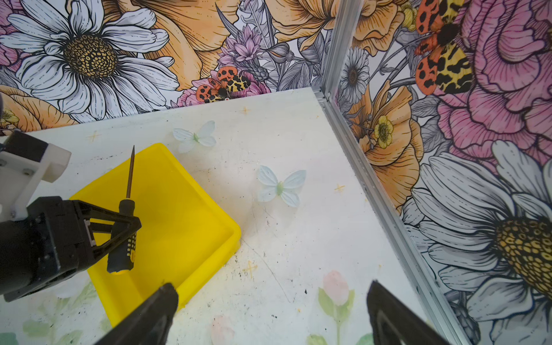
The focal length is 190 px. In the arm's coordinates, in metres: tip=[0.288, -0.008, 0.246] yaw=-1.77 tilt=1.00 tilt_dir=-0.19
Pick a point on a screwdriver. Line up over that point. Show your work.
Screwdriver: pixel (121, 255)
Where the gripper would land: (271, 300)
Error right in the image ≈ -0.180 m
Error up in the image ≈ 0.044 m
Image right, in the arm's axes = (cos(yaw), sin(yaw)) = (cos(-1.77), sin(-1.77)) = (-0.198, -0.980)
Image up, in the arm's axes = (-sin(yaw), cos(yaw)) = (0.980, -0.198)
Move = error right × image right + error up × image up = -0.180 × (-0.198, -0.980) + 0.044 × (0.980, -0.198) = (0.079, 0.168) m
Target = tip + move = (0.288, -0.008) + (0.079, 0.168) = (0.367, 0.160) m
Distance to move = √(0.079² + 0.168²) = 0.186 m
Lined up before moving (within 0.02 m)? 0.186 ≥ 0.02, so no
